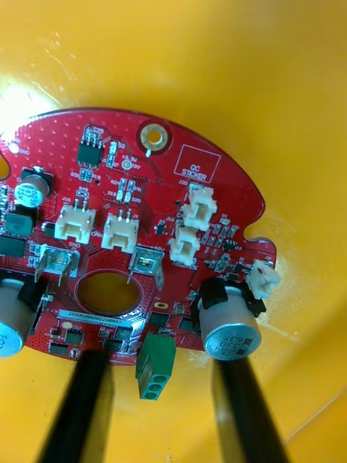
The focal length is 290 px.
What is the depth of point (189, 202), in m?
0.072
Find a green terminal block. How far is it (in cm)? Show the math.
Pixel: (155, 365)
Edges: (147, 399), (160, 334)
Apparent size = √((160 - 147)² + (399 - 334)²) = 66 px
Physical size ≈ 2.1 cm
Distance = focal length · physical size / apparent size = 290 · 2.1 / 66 = 9.2 cm
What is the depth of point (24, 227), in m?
0.069
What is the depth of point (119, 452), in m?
0.134
